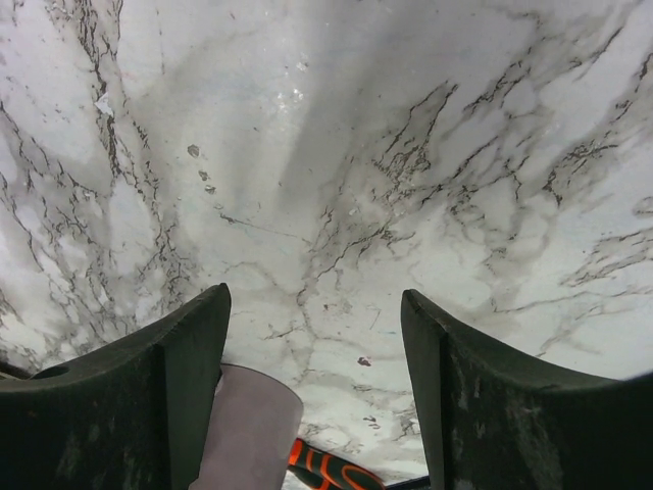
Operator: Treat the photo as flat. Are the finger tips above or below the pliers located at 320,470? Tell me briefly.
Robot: The finger tips appear above the pliers located at 320,470 in the photo.
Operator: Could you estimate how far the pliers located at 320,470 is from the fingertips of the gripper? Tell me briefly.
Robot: Around 277 mm, I'd say.
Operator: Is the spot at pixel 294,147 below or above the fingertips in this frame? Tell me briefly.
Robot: In the frame, the spot at pixel 294,147 is above the fingertips.
